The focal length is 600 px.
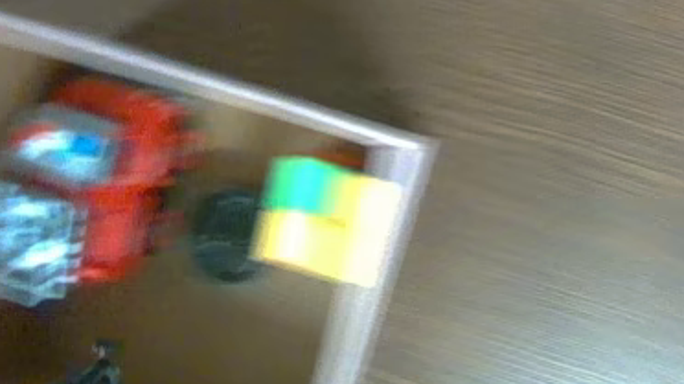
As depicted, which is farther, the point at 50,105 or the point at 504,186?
the point at 504,186

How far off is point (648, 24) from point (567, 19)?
0.135 feet

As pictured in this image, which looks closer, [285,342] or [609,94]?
[609,94]

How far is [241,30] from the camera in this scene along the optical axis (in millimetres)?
330

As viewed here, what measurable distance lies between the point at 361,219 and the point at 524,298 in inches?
4.21

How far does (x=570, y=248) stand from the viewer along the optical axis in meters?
0.30

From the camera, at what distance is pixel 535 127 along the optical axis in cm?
30.3

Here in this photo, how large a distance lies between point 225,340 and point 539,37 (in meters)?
0.24

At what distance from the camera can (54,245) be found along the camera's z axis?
0.926ft

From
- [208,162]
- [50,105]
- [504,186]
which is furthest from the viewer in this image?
[208,162]

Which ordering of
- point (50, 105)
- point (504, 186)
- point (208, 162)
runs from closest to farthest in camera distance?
point (50, 105)
point (504, 186)
point (208, 162)

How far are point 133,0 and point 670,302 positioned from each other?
1.097ft

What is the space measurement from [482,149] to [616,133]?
70 millimetres

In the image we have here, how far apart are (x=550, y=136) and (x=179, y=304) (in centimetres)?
22.5

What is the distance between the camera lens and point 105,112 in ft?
0.96

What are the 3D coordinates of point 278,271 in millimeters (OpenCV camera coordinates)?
(-34, 44, 339)

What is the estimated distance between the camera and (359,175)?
274 millimetres

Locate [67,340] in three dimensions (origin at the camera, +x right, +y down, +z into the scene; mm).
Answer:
(-157, 86, 367)

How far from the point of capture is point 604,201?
0.30m

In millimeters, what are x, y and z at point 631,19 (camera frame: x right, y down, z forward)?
(149, -89, 288)

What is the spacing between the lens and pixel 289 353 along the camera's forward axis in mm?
341

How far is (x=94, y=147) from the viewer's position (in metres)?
0.27
